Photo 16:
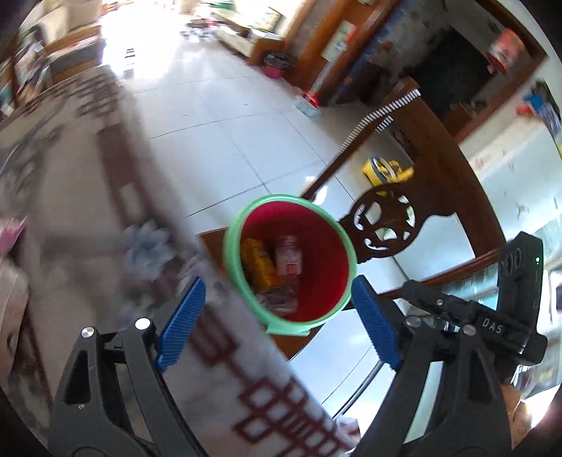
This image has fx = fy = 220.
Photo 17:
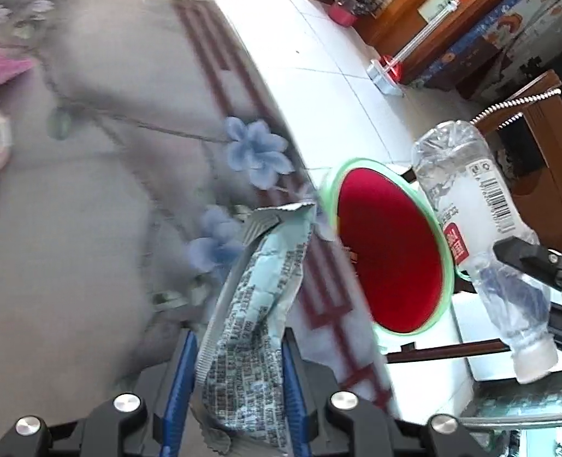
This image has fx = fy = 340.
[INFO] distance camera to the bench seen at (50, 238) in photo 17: 0.5 ft
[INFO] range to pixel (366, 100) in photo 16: 8.4 ft
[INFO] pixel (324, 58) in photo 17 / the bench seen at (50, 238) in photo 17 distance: 6.3 ft
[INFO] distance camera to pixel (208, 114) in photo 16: 4.5 ft
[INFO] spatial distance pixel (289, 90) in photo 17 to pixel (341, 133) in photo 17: 1.0 ft
